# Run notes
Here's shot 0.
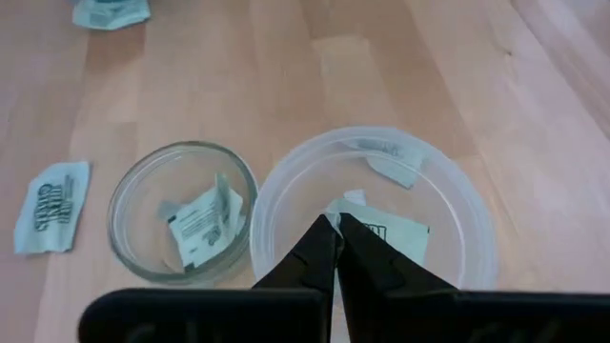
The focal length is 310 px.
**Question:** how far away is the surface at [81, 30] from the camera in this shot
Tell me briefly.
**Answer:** 26.8 cm.

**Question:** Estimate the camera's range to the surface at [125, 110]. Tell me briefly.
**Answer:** Around 22.9 cm.

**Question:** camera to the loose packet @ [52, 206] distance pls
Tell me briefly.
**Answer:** Looks like 19.4 cm.

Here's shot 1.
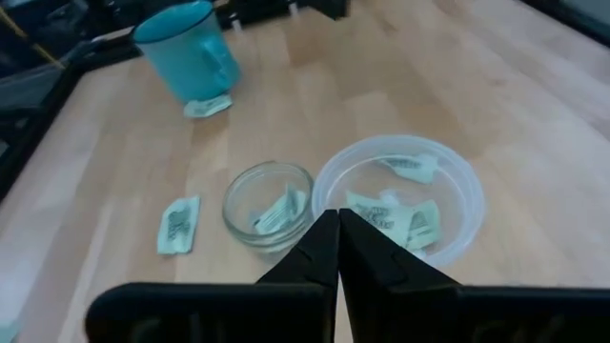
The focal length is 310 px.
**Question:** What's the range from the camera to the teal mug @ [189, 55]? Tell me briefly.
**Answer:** It's roughly 36.4 cm from the lens.

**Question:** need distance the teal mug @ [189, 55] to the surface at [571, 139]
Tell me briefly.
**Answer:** The distance is about 39.7 cm.

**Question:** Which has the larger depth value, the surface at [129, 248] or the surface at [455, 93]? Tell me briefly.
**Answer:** The surface at [455, 93] is deeper.

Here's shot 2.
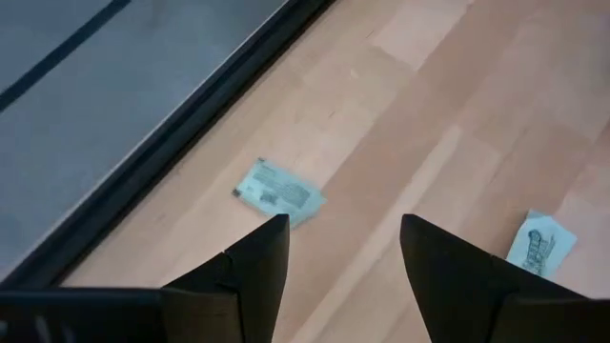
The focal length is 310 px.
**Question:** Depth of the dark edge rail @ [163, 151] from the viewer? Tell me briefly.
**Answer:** That's 21.6 cm.

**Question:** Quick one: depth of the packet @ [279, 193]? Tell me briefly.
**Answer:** The depth is 22.0 cm.

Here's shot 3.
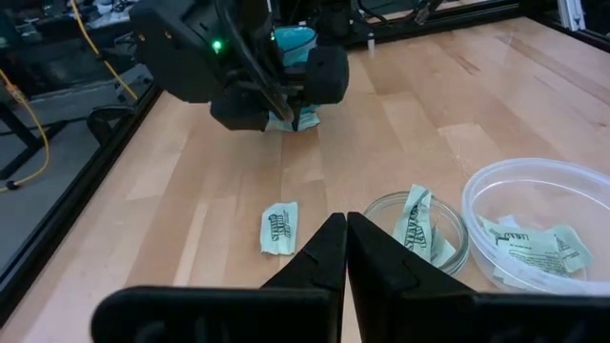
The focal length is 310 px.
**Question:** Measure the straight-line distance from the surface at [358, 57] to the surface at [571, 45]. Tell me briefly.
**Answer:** ~32.5 cm

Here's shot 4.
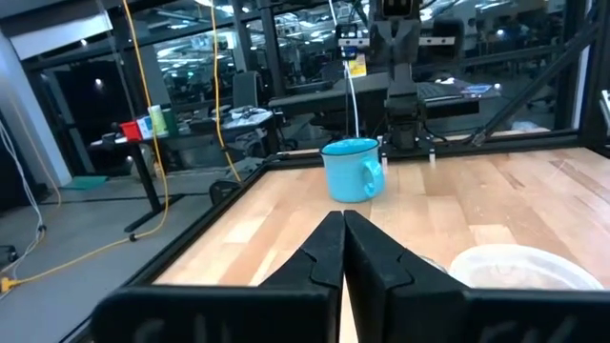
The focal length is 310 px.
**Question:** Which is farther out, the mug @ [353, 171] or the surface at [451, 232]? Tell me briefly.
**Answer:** The mug @ [353, 171] lies farther out.

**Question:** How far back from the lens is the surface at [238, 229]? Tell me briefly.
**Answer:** It's 53.7 cm away.

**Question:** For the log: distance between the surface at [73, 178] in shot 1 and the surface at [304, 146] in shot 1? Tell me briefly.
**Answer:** The distance is about 28.6 cm.

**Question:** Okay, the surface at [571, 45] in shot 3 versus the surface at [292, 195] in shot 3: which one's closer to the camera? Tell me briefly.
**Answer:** The surface at [292, 195] in shot 3 is closer to the camera.

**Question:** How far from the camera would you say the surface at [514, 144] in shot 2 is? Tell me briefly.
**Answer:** Close to 23.2 cm.

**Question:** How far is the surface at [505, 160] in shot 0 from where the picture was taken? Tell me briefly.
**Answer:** I'd say 20.6 cm.

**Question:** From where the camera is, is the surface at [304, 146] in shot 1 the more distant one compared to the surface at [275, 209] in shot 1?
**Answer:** yes

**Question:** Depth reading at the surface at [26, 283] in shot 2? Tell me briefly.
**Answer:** Estimated at 19.5 cm.

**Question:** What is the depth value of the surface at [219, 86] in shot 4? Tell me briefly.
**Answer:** Roughly 355.7 cm.

